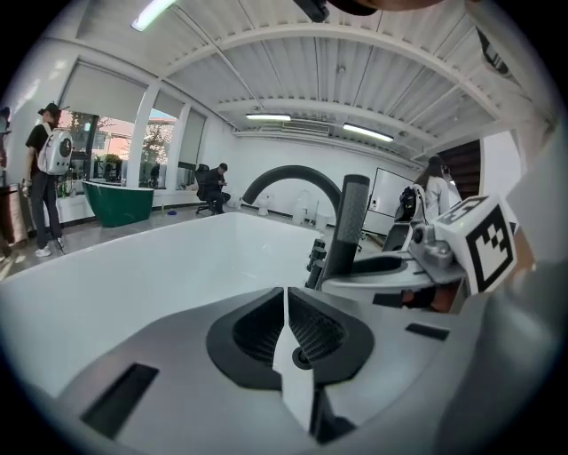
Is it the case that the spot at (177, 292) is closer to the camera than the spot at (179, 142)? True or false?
True
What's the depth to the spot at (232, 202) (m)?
4.11 m
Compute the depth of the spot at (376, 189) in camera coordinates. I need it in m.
2.42 m
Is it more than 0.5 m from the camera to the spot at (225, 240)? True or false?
True
